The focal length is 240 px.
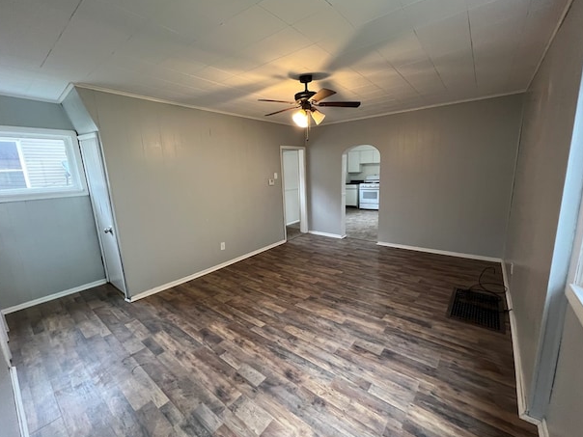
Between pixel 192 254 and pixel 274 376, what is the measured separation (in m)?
2.45

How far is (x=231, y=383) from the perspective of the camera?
6.20 ft

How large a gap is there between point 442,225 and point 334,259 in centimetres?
203

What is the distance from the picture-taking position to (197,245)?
3838 millimetres

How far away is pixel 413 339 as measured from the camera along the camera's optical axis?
7.45 feet

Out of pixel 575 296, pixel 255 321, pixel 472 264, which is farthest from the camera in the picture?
pixel 472 264

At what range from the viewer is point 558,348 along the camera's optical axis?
134 centimetres

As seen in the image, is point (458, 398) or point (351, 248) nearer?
point (458, 398)

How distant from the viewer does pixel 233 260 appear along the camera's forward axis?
14.4 ft

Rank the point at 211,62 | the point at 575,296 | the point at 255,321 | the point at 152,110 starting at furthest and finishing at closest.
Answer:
the point at 152,110 > the point at 255,321 > the point at 211,62 > the point at 575,296

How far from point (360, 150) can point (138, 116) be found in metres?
7.42

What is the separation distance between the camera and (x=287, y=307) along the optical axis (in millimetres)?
2913

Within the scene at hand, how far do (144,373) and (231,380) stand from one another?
761mm

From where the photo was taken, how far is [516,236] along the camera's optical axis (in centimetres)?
267

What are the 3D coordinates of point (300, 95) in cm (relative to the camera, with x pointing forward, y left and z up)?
(261, -10, 134)

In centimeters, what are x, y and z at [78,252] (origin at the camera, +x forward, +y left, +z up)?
(350, 306, -49)

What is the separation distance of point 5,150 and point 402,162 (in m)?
5.70

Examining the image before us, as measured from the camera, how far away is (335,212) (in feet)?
18.2

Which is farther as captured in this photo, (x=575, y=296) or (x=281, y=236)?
(x=281, y=236)

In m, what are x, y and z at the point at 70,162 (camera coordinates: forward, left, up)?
(3.39, 3.07, 0.78)

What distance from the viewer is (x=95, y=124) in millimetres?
2756

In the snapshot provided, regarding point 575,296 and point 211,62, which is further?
point 211,62

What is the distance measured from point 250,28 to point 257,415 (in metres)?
2.64
